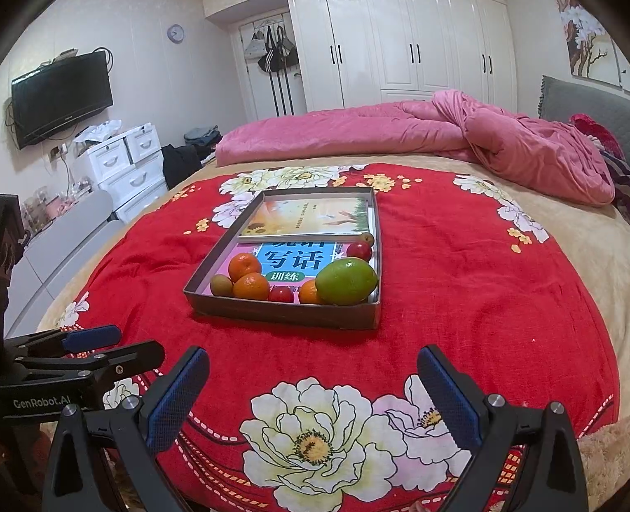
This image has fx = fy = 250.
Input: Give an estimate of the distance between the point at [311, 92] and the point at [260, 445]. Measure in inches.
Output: roughly 114.8in
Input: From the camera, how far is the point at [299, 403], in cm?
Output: It's roughly 18.8cm from the lens.
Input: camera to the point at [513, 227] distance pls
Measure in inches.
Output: I'd estimate 12.7in.
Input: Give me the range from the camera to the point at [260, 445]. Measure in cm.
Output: Its depth is about 16.0cm.
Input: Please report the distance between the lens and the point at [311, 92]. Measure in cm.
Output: Close to 233.5cm.
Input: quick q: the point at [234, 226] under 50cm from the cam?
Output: Yes.
